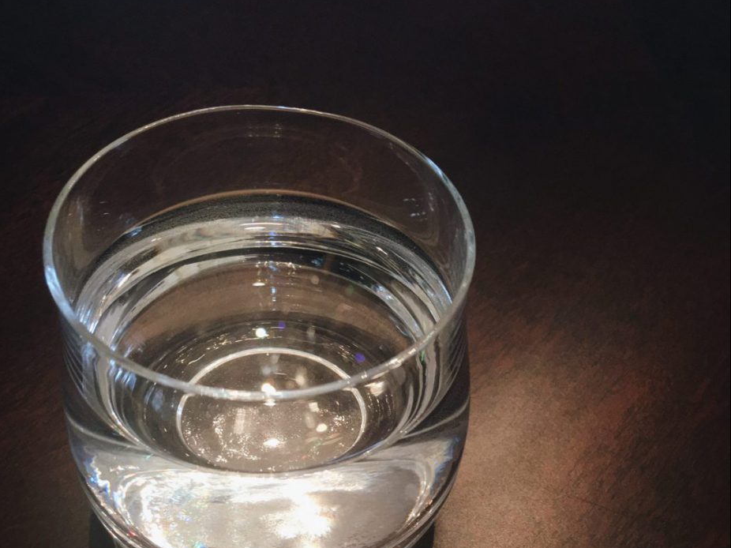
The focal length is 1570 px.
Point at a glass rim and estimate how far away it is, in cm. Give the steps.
Pixel: (227, 392)
Edges: (46, 269), (470, 275)
Apparent size = √((470 − 46)² + (275 − 269)²) = 424 px
Physical size ≈ 7.6 cm
Depth = focal length × physical size / apparent size = 1570 × 7.6 / 424 = 28.1 cm
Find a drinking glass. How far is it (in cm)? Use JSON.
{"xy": [262, 348], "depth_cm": 35.5}
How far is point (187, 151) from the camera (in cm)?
34.9
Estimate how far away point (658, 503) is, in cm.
33.8
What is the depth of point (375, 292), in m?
0.36
